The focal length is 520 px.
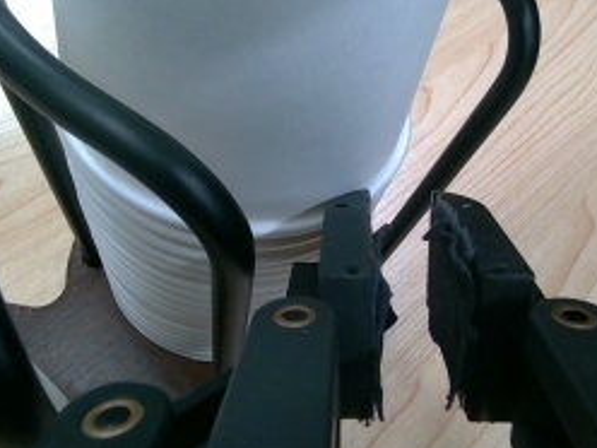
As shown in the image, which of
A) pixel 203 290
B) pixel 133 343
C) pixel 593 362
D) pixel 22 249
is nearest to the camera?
pixel 593 362

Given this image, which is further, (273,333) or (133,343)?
(133,343)

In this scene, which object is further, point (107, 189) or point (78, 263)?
point (78, 263)

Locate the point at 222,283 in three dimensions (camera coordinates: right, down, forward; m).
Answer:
(-0.010, 0.008, 0.071)

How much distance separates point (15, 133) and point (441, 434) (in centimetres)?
19.6

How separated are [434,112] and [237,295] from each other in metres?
0.215

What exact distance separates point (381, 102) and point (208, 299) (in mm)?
62

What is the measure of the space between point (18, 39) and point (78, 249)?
0.124m

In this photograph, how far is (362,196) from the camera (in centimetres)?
9.3

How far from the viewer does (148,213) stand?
0.097m

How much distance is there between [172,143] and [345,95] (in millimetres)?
32

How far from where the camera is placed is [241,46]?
0.243 feet

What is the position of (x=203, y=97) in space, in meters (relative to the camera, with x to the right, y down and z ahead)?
(-0.014, -0.019, 0.081)

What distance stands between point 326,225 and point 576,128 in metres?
0.246

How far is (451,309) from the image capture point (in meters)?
0.081

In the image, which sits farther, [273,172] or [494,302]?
[273,172]

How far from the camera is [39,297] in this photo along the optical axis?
0.596 feet

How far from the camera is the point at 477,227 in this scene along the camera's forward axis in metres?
0.080

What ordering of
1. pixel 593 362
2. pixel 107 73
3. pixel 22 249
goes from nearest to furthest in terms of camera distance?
pixel 593 362
pixel 107 73
pixel 22 249

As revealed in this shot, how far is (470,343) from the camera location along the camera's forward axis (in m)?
0.071

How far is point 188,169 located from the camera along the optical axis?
0.062 meters

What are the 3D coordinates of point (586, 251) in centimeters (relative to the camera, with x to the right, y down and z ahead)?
(13.5, 1.3, 23.2)

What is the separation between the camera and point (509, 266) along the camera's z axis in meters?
0.070
